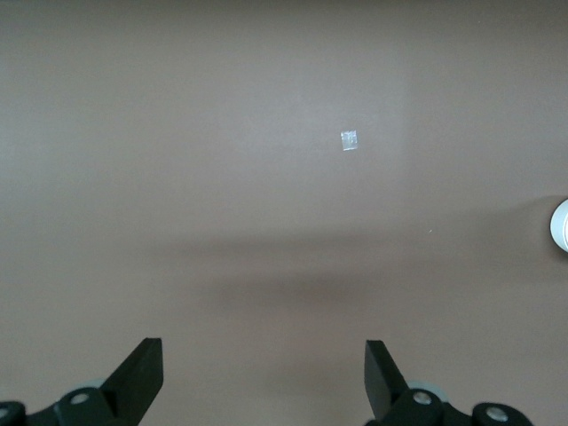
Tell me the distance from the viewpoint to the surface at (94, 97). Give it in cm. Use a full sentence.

From the viewpoint of this photo, the surface at (94, 97) is 57.1 cm away.

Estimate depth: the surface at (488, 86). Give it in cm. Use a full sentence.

Along the camera's viewing axis, the surface at (488, 86) is 55.5 cm out.

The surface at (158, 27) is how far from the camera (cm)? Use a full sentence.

The surface at (158, 27) lies at roughly 55.4 cm from the camera.

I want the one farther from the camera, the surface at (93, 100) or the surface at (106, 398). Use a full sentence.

Of the pair the surface at (93, 100) and the surface at (106, 398), the one farther out is the surface at (93, 100).

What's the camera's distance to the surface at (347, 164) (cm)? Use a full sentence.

Seen from the camera, the surface at (347, 164) lies at a depth of 57.7 cm.

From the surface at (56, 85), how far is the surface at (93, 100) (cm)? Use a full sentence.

The distance from the surface at (56, 85) to the surface at (93, 100) is 6.6 cm.

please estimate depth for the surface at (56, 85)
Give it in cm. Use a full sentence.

The camera is separated from the surface at (56, 85) by 57.0 cm.

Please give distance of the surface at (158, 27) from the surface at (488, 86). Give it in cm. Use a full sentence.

Going straight from the surface at (158, 27) to the surface at (488, 86) covers 54.6 cm.

